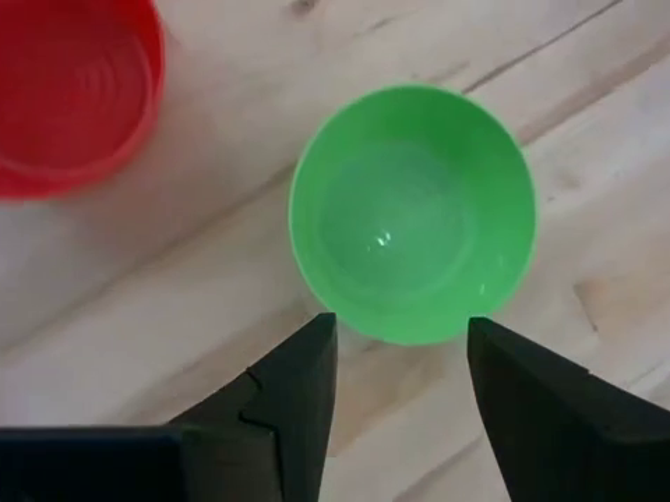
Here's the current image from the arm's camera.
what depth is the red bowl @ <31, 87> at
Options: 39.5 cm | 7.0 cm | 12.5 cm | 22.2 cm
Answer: 22.2 cm
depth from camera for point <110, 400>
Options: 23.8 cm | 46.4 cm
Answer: 23.8 cm
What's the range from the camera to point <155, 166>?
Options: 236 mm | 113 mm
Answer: 236 mm
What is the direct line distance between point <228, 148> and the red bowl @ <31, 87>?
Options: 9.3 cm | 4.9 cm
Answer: 9.3 cm
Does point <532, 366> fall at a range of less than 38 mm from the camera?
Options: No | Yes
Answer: No
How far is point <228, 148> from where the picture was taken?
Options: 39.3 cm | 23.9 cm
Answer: 23.9 cm
